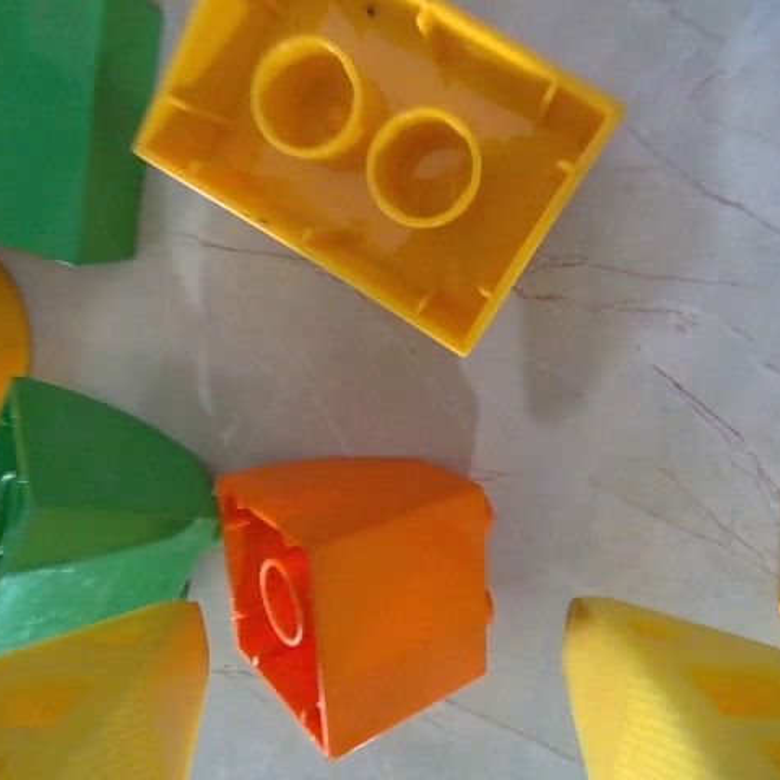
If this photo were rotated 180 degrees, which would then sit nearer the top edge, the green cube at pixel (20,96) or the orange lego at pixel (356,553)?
the orange lego

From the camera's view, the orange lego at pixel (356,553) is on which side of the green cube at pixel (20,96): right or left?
right

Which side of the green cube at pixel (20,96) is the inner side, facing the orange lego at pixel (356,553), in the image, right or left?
right

